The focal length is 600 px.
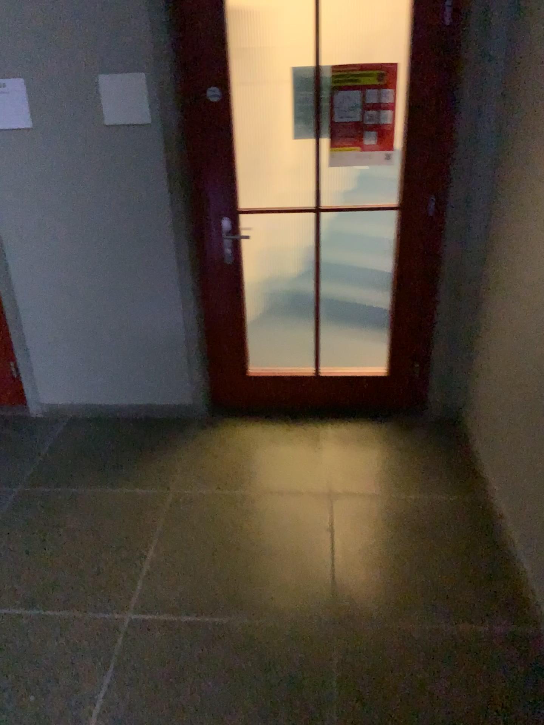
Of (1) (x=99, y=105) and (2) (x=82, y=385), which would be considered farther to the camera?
(2) (x=82, y=385)

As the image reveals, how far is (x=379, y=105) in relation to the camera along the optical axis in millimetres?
2621

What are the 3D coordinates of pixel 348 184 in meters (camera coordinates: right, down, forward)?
(0.36, -0.79, 2.81)

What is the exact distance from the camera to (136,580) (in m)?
2.28

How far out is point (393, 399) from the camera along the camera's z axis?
3.28m

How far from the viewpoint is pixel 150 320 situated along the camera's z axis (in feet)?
10.2

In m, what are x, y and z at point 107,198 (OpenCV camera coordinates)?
(-0.76, -0.73, 2.83)

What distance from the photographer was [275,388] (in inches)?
130

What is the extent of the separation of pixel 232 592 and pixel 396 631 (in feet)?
1.96

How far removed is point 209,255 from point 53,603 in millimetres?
1679

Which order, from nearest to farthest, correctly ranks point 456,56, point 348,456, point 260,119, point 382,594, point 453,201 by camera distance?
point 382,594 < point 456,56 < point 453,201 < point 348,456 < point 260,119

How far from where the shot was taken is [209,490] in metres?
2.74

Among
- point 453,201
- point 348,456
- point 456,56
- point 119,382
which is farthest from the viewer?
point 119,382

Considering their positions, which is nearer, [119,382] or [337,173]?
[337,173]

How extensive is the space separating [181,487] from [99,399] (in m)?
0.87

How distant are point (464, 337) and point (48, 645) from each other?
7.30ft

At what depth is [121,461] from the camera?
9.69ft

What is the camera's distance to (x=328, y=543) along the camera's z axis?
7.91 ft

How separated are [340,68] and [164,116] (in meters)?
0.79

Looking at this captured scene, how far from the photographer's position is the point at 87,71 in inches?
102

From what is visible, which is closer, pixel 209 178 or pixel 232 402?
pixel 209 178

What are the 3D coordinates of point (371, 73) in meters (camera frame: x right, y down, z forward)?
(0.43, -1.19, 2.57)

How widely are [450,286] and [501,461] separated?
0.91 m
